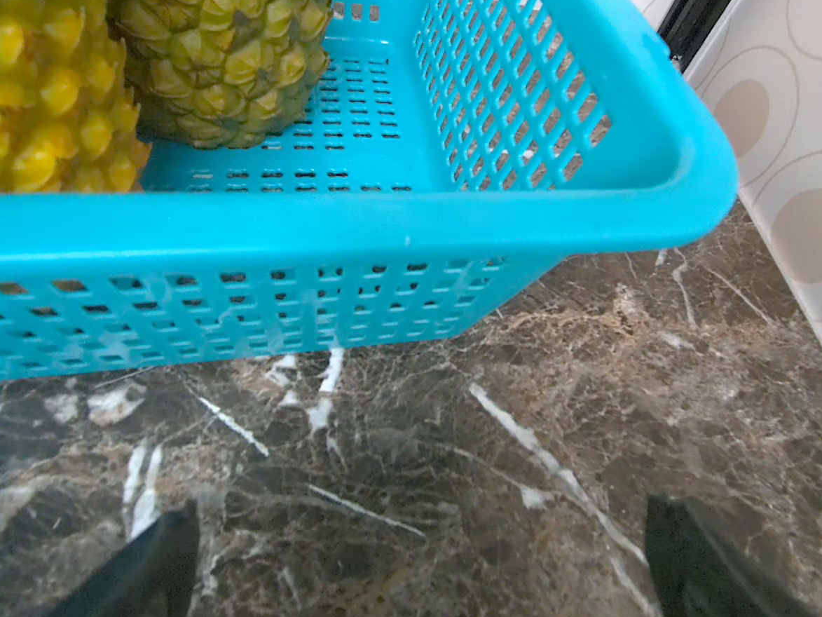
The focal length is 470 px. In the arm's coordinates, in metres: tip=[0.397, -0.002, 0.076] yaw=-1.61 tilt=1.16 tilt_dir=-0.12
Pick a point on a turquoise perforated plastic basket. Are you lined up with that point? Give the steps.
Turquoise perforated plastic basket: at (507, 136)
Where the gripper would land, going straight down: (386, 580)
Error right in the image ≈ 0.033 m
Error up in the image ≈ 0.134 m
Image right, in the arm's axes = (cos(yaw), sin(yaw)) = (cos(-1.61), sin(-1.61)) = (-0.039, -0.999)
Image up, in the arm's axes = (-sin(yaw), cos(yaw)) = (0.999, -0.039)
Move = error right · image right + error up · image up = 0.033 · (-0.039, -0.999) + 0.134 · (0.999, -0.039) = (0.133, -0.038) m
Target = tip + move = (0.397, -0.002) + (0.133, -0.038) = (0.530, -0.040) m
Distance to move = √(0.133² + (-0.038)²) = 0.138 m
Lined up (within 0.02 m)? 0.138 ≥ 0.02, so no
